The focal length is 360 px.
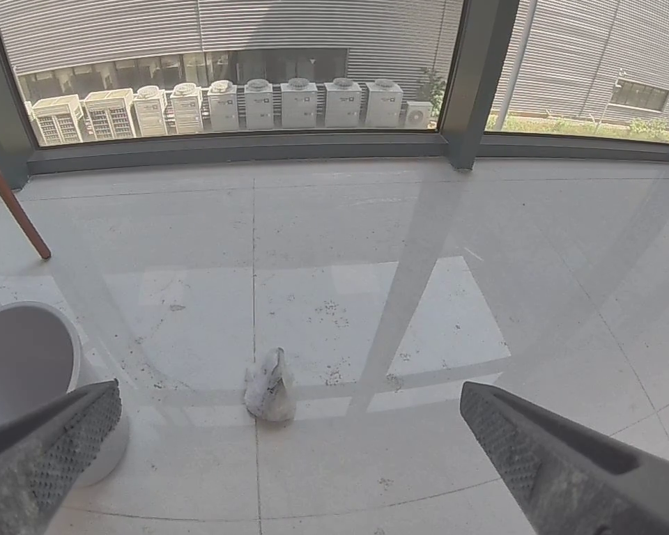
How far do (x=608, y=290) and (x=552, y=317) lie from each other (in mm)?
218

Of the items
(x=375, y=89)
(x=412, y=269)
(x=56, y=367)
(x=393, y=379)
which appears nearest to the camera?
(x=56, y=367)

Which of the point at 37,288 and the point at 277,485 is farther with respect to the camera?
the point at 37,288

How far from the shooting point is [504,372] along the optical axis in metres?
0.660

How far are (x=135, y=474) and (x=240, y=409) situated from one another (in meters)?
0.204

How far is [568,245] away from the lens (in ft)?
2.955

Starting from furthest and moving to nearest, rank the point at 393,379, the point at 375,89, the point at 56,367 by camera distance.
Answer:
1. the point at 375,89
2. the point at 393,379
3. the point at 56,367

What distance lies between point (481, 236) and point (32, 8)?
4.624 ft

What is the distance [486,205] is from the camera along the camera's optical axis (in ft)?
3.255

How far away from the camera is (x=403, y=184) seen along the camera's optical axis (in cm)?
103.3

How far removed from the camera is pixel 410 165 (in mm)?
1105

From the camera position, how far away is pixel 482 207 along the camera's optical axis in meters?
0.982

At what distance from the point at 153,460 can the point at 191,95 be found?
95.8 cm

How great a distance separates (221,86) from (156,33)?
249 millimetres

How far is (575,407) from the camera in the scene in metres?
0.610

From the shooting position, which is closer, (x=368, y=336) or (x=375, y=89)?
(x=368, y=336)

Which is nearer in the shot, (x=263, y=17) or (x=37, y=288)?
(x=37, y=288)

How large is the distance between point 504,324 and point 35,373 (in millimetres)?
863

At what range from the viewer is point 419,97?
1.100 meters

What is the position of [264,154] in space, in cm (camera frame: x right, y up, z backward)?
(-21.4, 34.7, -105.5)

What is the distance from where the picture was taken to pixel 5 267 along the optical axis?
698mm

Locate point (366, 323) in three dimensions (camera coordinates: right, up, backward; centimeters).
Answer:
(6.3, -11.1, -71.8)

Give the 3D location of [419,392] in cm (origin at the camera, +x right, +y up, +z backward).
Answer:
(15.3, -22.3, -63.2)
